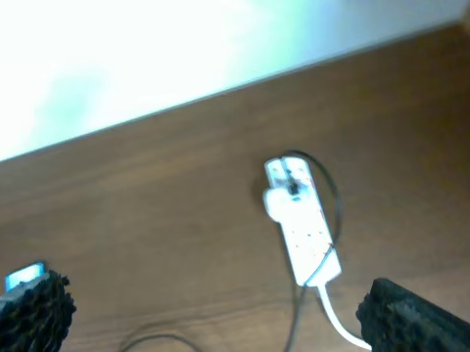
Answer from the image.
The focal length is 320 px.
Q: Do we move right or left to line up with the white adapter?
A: It's right for the white adapter.
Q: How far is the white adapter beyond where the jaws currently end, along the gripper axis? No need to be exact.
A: The white adapter is 0.35 m ahead.
